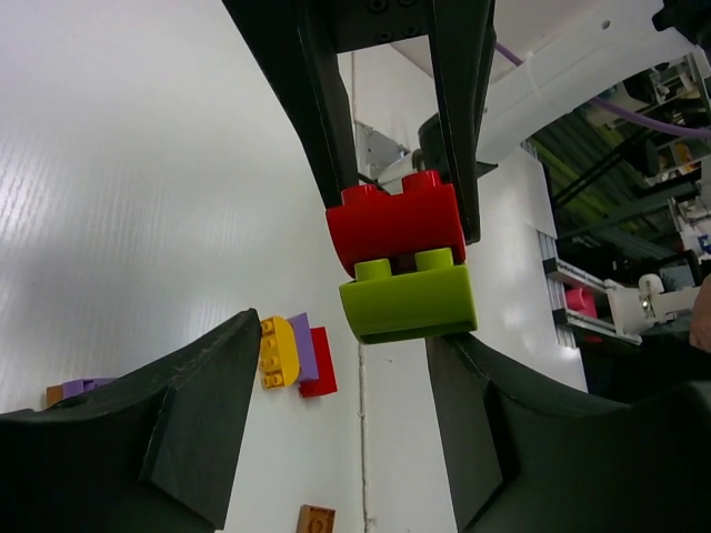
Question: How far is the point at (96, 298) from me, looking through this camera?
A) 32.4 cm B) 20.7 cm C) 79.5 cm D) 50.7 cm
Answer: A

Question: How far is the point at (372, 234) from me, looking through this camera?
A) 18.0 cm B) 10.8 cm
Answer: B

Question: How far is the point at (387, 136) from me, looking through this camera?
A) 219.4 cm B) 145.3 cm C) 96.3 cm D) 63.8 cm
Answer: D

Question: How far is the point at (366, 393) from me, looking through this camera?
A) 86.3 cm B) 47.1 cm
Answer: B

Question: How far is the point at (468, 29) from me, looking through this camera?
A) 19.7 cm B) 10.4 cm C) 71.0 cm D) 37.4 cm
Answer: B

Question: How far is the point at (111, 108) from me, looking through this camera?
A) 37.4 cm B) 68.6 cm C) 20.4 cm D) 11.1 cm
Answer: A

